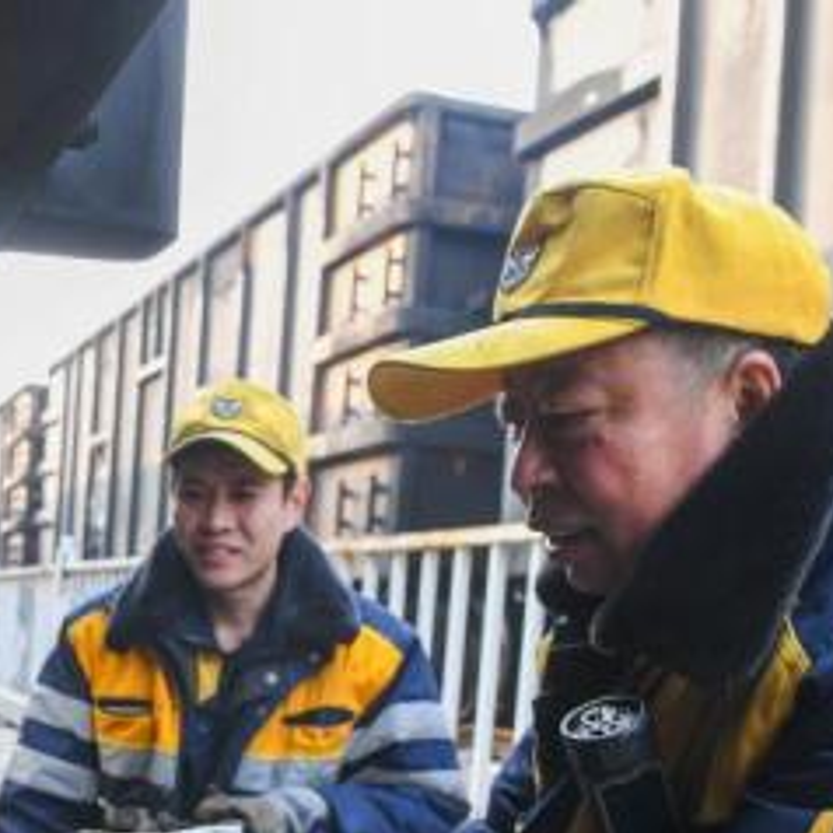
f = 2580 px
### How far does the black fur collar seen at x=750, y=526 lie from the point of view of this shot? Roughly is fine. Write numbers in words.
One hundred fifty-five centimetres.

### how far is it the black fur collar seen at x=750, y=526 to the yellow baseball cap seen at x=621, y=285
Roughly is fine. Write numbers in words.
Eighteen centimetres.

### Please determine how far apart point x=40, y=47 and point x=1, y=89 are. Roughly is fine. Write numbers in words.
Three centimetres.

### Please tell me the depth of the yellow baseball cap seen at x=621, y=285 as seen from the camera. Roughly is fine. Write numbers in words.
One hundred sixty centimetres.

